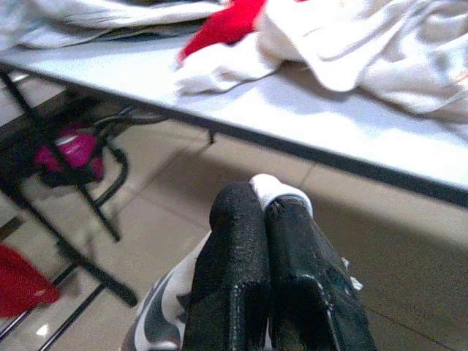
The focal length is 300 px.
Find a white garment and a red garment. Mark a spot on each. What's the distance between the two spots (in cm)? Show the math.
White garment: at (402, 49), depth ≈ 22.2 cm
Red garment: at (229, 25), depth ≈ 27.4 cm
Offset in the image plane ≈ 13.9 cm
Depth offset = 27.4 - 22.2 = 5.2 cm
Total distance = √(offset in the image plane² + depth offset²) = √(13.9² + 5.2²) = 14.8 cm
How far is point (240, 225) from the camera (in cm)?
6.9
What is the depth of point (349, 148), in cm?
21.3
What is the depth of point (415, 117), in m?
0.226
